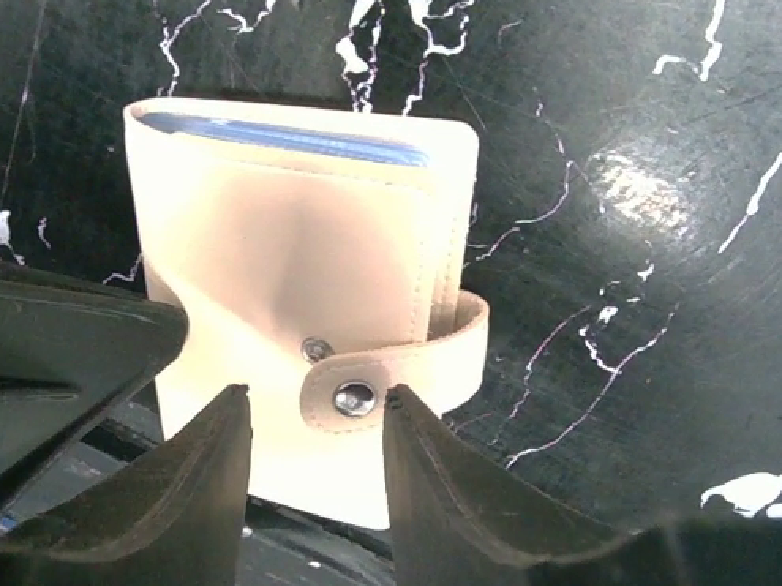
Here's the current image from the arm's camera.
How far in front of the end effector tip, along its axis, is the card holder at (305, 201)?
3.3 cm
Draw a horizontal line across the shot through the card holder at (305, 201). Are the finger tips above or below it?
below
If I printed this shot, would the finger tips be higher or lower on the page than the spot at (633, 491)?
higher
